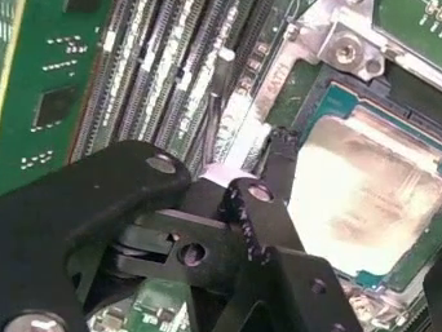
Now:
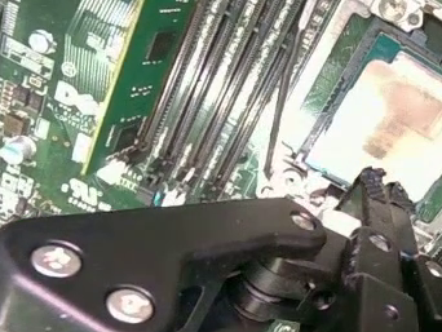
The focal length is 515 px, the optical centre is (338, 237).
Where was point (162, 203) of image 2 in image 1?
hidden
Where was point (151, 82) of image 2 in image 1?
[51, 146]
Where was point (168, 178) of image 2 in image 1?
hidden
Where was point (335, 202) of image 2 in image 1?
hidden
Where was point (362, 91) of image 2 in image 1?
[313, 151]
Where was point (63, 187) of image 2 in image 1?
out of view
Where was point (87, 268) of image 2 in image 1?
on the gripper
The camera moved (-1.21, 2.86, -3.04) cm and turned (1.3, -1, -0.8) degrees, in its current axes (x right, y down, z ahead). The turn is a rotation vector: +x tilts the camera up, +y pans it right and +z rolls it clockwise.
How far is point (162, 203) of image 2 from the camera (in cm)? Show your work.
In image 1: hidden, so can't triangulate
Depth by eye: about 18.6 cm
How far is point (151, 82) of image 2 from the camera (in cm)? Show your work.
In image 1: (51, 146)
Lens distortion: small
Corrected for the turn = (51, 146) rotated by (-1.3, 1, 0.8) degrees = (65, 155)
Disparity in x = 65 - 151 = -86 px
Pixels from centre = 65 - 338 = -273 px
Depth = (focal length * move right - pixels from centre * move ahead) / disparity = (515 * (-1.21) - (-273) * (-3.04)) / (-86) = (-623.15 - 829.92) / (-86) = -1453.07 / (-86) = 16.9 cm
